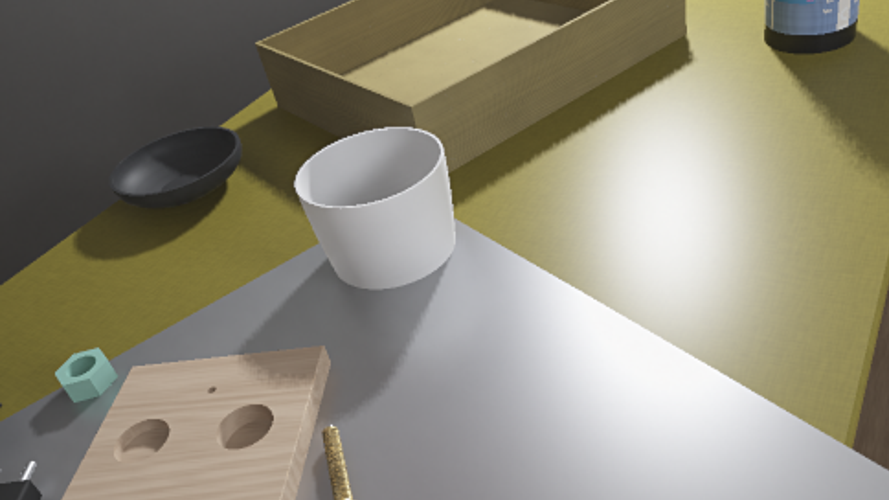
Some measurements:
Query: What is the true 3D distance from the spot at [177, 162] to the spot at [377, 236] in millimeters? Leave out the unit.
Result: 281
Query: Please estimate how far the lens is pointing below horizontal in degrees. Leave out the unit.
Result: 35
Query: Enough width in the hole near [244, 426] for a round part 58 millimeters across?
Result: no
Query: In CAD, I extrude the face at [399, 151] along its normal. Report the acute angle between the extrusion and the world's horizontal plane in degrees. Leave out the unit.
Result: 3
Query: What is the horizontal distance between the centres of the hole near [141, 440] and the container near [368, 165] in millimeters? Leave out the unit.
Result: 183
